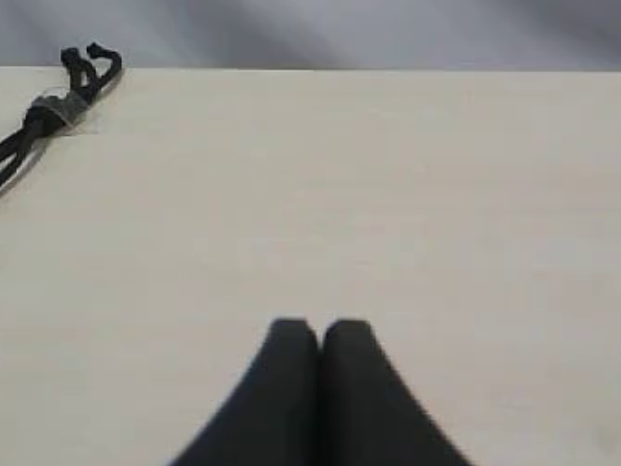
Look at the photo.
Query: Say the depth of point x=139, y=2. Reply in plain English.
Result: Point x=139, y=2 appears at a camera distance of 106.4 centimeters.
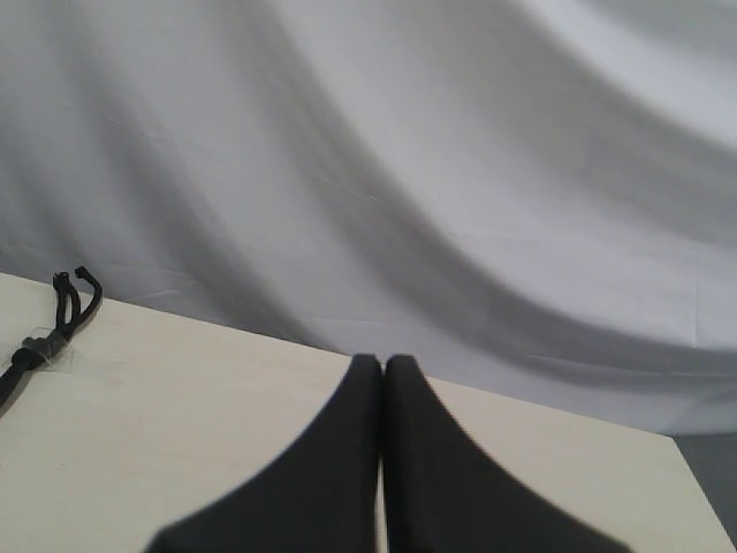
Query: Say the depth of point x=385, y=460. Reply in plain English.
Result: Point x=385, y=460 appears at a camera distance of 10.2 centimeters.
